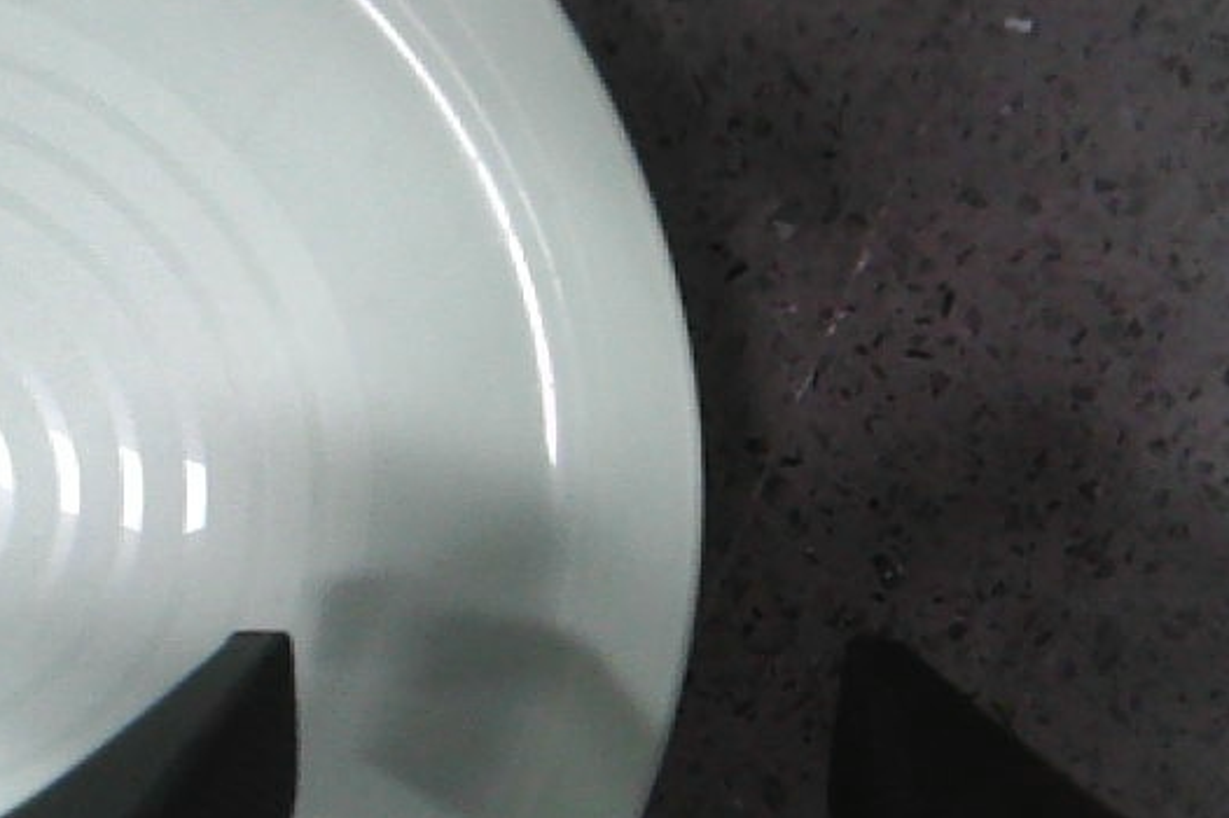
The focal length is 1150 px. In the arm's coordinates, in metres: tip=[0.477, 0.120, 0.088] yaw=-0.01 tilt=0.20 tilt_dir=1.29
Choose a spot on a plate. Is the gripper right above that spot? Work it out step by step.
Plate: pixel (255, 304)
Spot straight below the gripper: (560, 650)
Offset right in the picture ≈ -0.036 m
Offset up in the picture ≈ 0.041 m
Picture right, in the arm's axes = (cos(yaw), sin(yaw)) = (cos(-0.01), sin(-0.01)) = (1.000, -0.010)
Picture up, in the arm's axes = (-sin(yaw), cos(yaw)) = (0.010, 1.000)
Move = offset right × picture right + offset up × picture up = -0.036 × (1.000, -0.010) + 0.041 × (0.010, 1.000) = (-0.036, 0.041) m
Target = tip + move = (0.477, 0.120) + (-0.036, 0.041) = (0.441, 0.161) m
Distance to move = √((-0.036)² + 0.041²) = 0.055 m
Lined up (within 0.02 m)? 0.055 ≥ 0.02, so no
